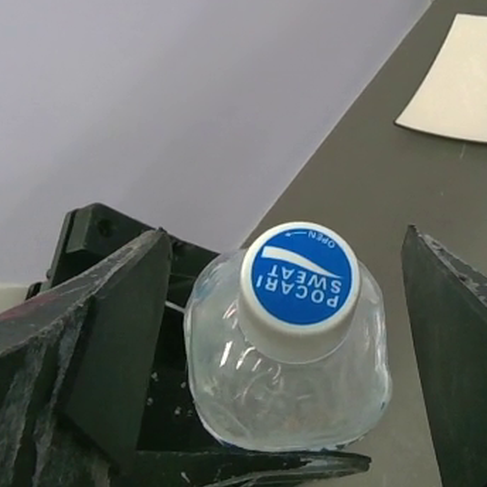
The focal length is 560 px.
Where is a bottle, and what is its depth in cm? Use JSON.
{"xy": [282, 313], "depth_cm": 14.6}
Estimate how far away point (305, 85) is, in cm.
89.2
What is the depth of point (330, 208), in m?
0.794
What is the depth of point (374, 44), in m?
0.949
